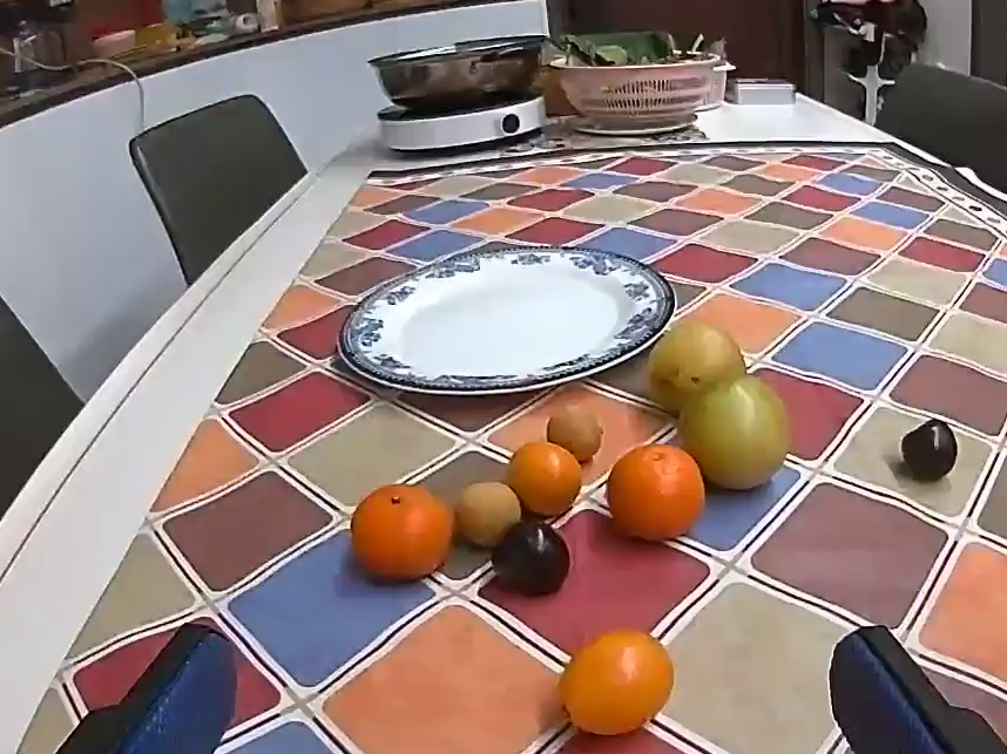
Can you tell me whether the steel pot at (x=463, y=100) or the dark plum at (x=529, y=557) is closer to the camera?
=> The dark plum is in front.
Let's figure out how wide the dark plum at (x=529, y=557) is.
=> I'd estimate 2.9 cm.
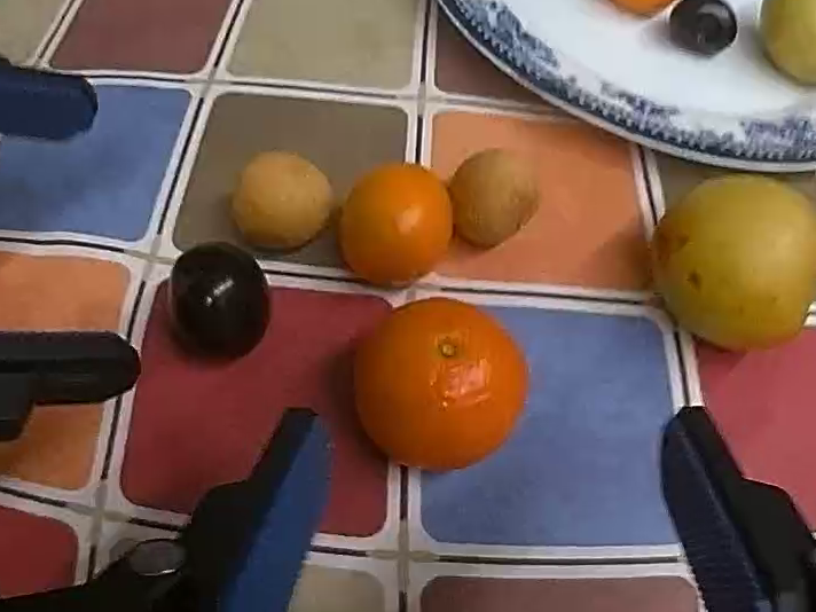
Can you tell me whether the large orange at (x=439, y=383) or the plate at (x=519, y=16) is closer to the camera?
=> The large orange is in front.
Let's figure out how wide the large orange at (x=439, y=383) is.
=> I'd estimate 4.0 cm.
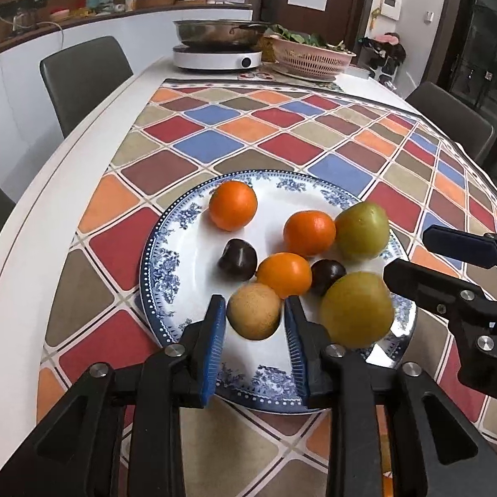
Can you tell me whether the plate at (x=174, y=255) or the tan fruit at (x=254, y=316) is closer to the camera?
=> The tan fruit is in front.
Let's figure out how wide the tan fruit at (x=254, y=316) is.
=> I'd estimate 2.6 cm.
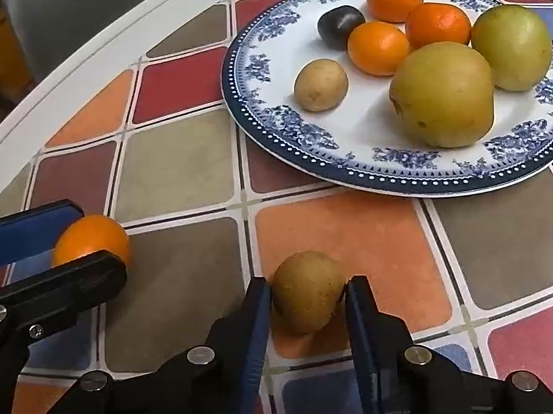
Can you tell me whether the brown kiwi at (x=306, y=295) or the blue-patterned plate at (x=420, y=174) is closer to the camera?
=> The brown kiwi is in front.
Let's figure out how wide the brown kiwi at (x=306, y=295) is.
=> I'd estimate 2.5 cm.
